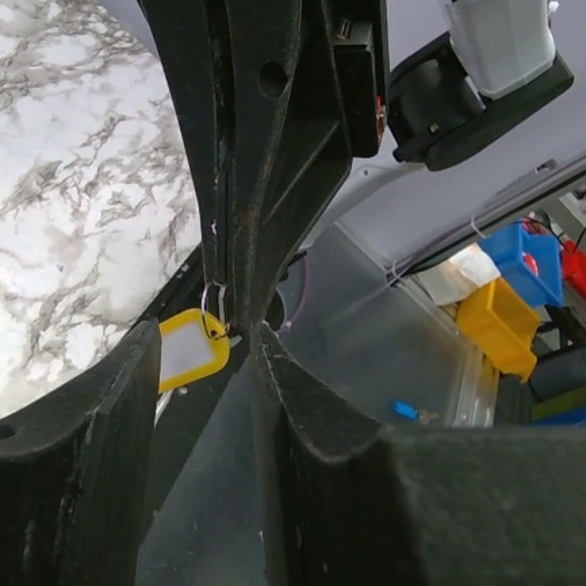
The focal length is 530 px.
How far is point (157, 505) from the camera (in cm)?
56.6
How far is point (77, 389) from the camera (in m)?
0.10
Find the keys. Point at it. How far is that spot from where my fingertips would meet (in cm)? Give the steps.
Where the fingertips would meet: pixel (204, 334), depth ≈ 14.9 cm
Keys: pixel (190, 351), depth ≈ 16.9 cm
Ahead = object depth - fingertip depth = 16.9 - 14.9 = 2.0 cm
Right of the fingertips ≈ -0.5 cm
Down from the fingertips ≈ 0.8 cm
Straight-line distance = √(ahead² + right² + down²) = √(2.0² + (-0.5)² + 0.8²) = 2.2 cm
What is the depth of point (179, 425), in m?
0.62
